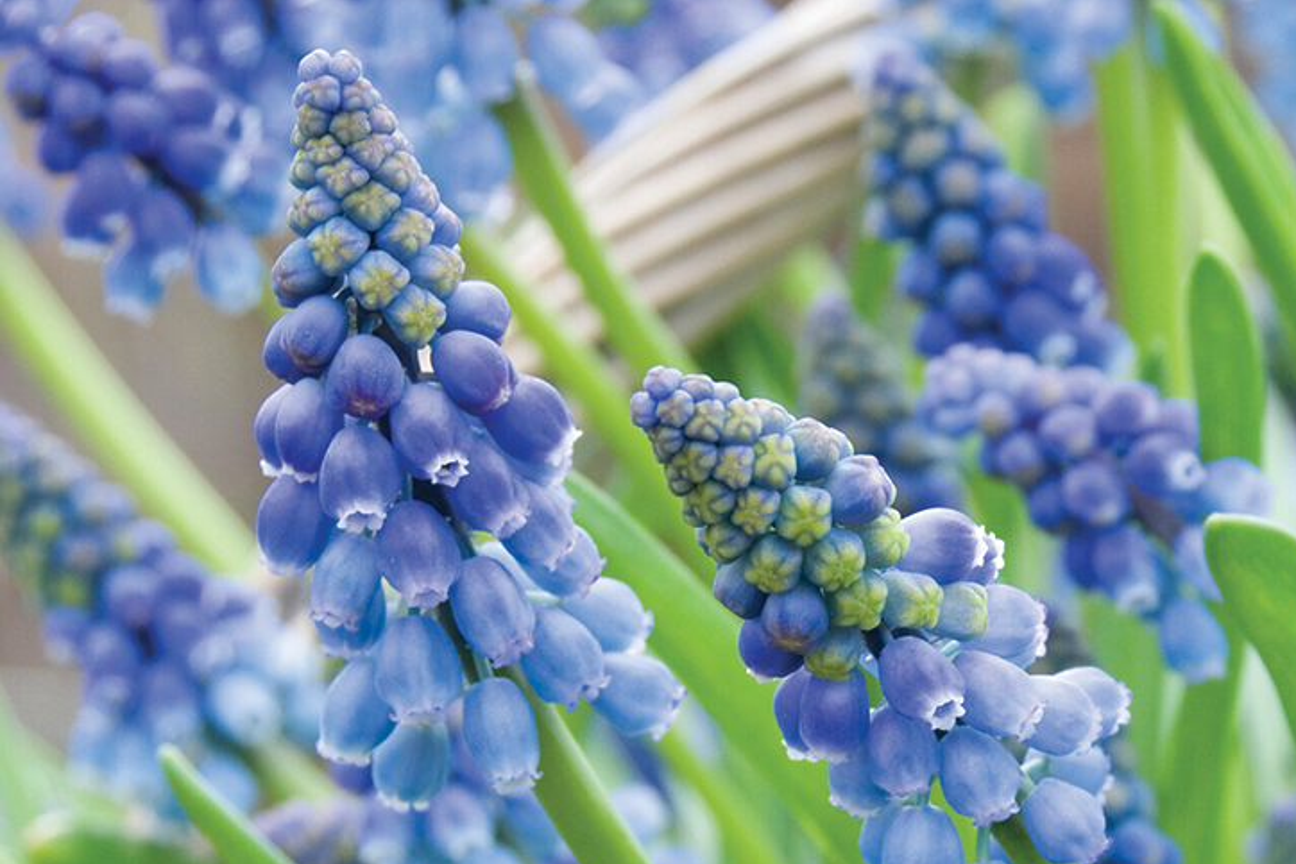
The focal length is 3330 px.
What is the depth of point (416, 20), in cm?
29.1
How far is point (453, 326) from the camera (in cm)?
22.0
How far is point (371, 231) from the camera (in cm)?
21.8
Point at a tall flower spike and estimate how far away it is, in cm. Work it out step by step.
Location: (425, 483)
Endpoints: (312, 58), (509, 789)
Size in the image = √((509 − 312)² + (789 − 58)²) = 757 px
True size ≈ 5.0 cm
Distance = focal length × true size / size in the image = 3330 × 5.0 / 757 = 22.0 cm
